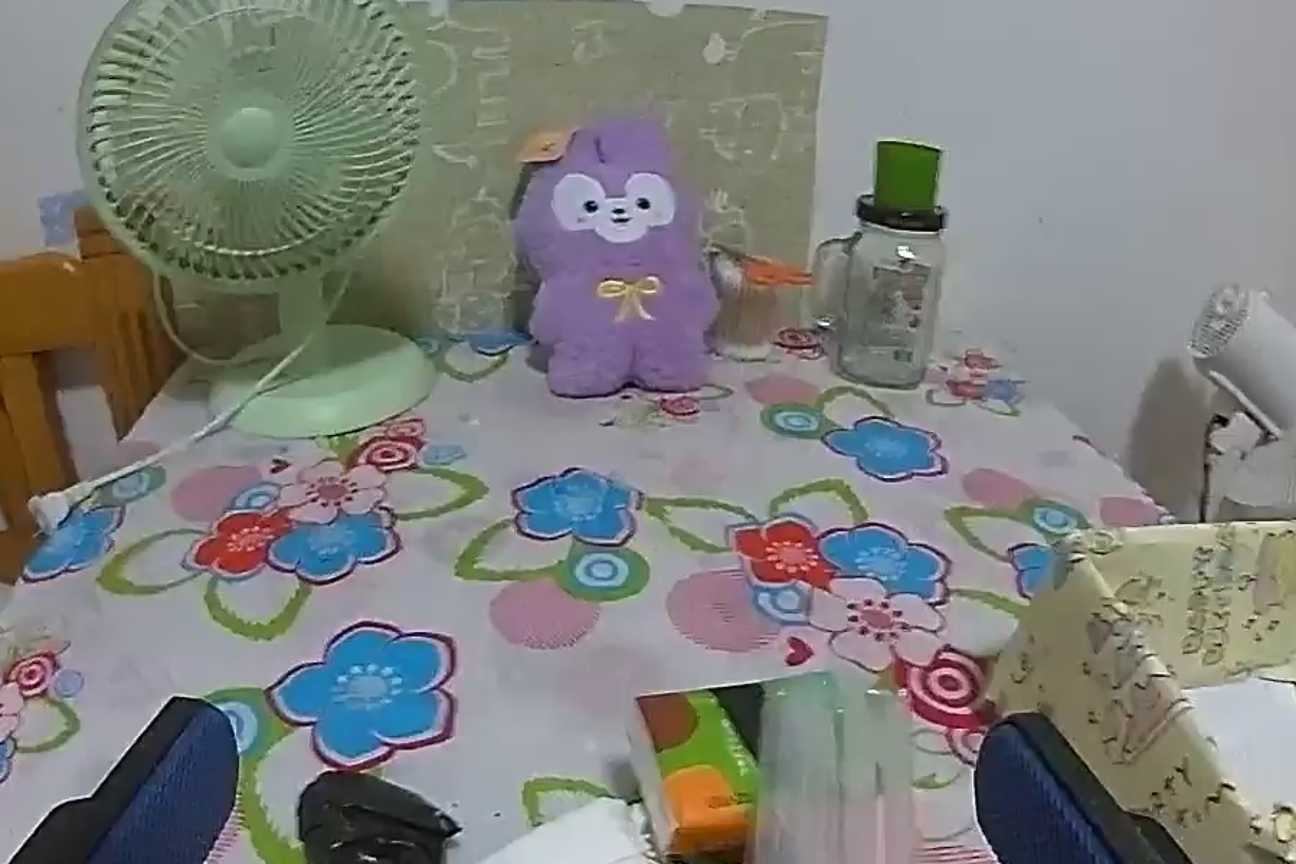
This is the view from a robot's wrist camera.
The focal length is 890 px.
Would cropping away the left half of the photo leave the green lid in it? Yes
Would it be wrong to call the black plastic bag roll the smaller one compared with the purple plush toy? No
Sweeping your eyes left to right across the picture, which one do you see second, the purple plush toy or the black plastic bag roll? The purple plush toy
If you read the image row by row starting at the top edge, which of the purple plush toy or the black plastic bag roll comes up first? The purple plush toy
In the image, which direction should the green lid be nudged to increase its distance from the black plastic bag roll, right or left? Right
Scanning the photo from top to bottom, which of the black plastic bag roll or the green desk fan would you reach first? The green desk fan
